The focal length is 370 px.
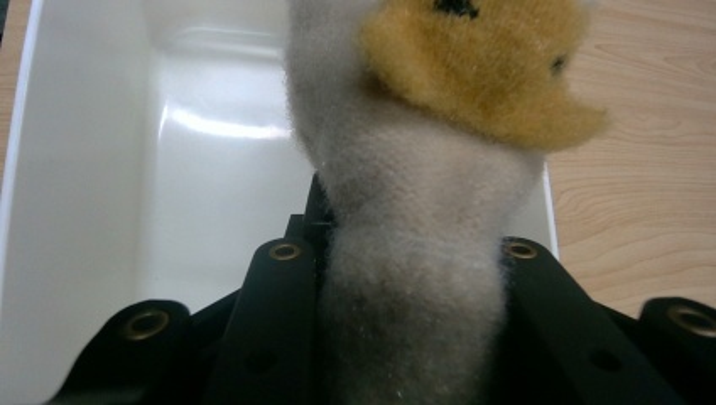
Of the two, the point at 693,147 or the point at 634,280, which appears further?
the point at 693,147

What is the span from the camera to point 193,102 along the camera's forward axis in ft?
0.742

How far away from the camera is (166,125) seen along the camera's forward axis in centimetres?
21.9

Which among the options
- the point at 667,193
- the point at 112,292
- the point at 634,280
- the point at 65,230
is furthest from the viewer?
the point at 667,193

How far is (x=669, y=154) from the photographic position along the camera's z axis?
32.2 centimetres

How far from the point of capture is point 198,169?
8.61 inches

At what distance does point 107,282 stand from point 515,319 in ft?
0.669

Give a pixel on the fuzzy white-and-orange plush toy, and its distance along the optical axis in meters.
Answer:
(423, 169), 0.062 meters

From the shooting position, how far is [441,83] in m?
0.064

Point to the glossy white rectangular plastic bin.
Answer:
(76, 169)

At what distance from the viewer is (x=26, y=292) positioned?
0.472 feet

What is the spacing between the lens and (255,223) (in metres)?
0.223

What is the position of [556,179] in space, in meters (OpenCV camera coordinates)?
(0.156, -0.017, 0.284)

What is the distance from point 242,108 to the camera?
233 millimetres

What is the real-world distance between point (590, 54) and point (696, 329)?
338 millimetres

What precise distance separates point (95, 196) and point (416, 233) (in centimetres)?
18.8

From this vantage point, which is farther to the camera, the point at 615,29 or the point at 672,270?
the point at 615,29

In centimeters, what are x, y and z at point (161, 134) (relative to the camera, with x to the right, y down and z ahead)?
(-11.6, -4.0, 21.7)

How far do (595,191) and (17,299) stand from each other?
14.14 inches
